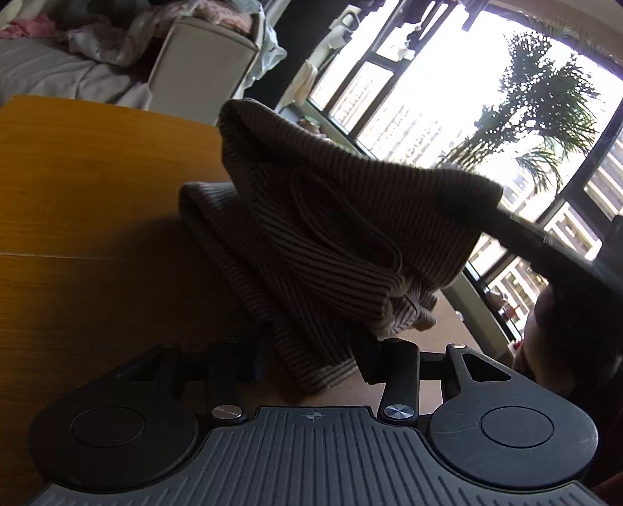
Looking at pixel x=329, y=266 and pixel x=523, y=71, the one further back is pixel x=523, y=71.
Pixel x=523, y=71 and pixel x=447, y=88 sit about 83.9 cm from each other.
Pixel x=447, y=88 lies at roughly 209.4 cm from the camera.
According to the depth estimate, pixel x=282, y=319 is 15.8 cm from the camera.
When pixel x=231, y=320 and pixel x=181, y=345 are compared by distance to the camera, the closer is pixel x=181, y=345.
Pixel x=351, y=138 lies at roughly 291.6 cm from the camera.
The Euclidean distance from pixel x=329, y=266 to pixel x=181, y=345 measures 9.4 cm.
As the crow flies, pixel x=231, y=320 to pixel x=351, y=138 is 307.9 cm.
